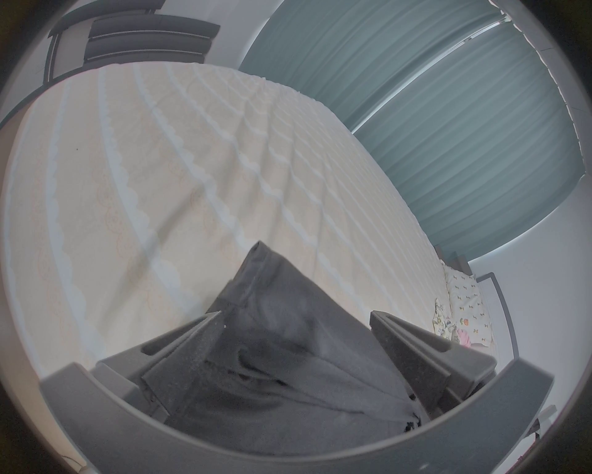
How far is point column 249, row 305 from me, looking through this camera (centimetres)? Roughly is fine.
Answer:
It's about 12 centimetres away.
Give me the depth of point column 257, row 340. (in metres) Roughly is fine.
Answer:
0.11 metres from the camera.
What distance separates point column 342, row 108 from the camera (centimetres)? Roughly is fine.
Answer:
About 115 centimetres from the camera.
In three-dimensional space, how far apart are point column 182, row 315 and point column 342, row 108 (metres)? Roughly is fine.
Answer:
The distance is about 1.67 metres.
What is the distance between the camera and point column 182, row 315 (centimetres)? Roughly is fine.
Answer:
It's about 10 centimetres away.
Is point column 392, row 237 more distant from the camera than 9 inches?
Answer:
yes
